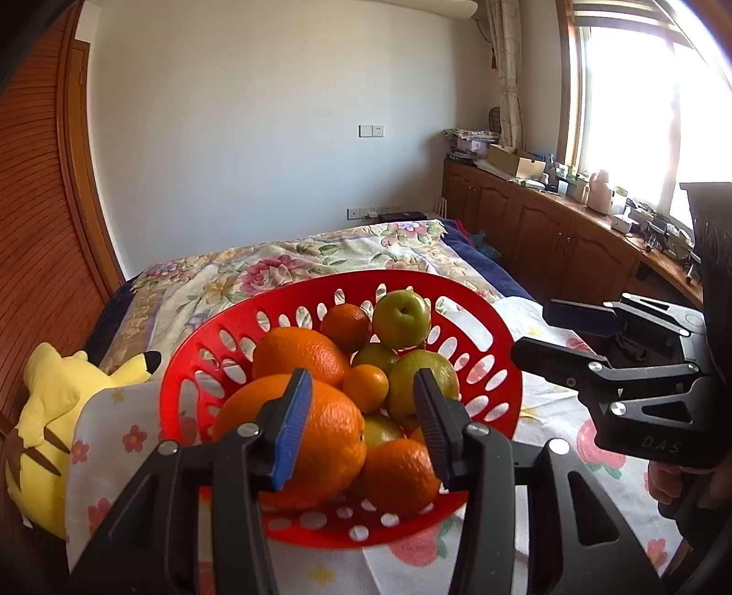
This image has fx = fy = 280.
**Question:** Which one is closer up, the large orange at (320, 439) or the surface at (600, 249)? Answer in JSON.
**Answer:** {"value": "large orange at (320, 439)"}

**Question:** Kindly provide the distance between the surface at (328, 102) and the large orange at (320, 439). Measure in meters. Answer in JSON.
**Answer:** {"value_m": 1.875}

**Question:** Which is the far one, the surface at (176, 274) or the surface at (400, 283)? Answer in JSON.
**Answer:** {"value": "surface at (176, 274)"}

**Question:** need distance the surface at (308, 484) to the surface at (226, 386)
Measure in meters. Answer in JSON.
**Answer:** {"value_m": 0.126}

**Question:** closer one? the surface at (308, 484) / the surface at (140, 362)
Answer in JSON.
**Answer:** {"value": "surface at (308, 484)"}

